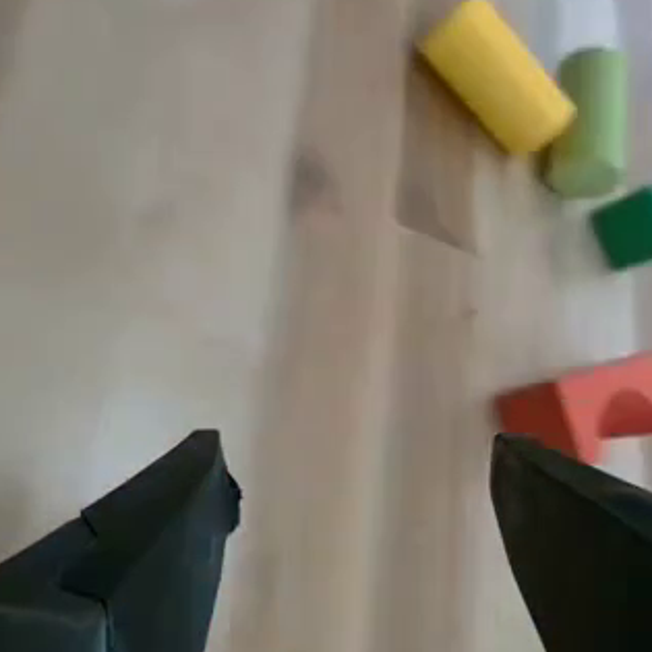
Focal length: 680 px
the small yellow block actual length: 0.060 m
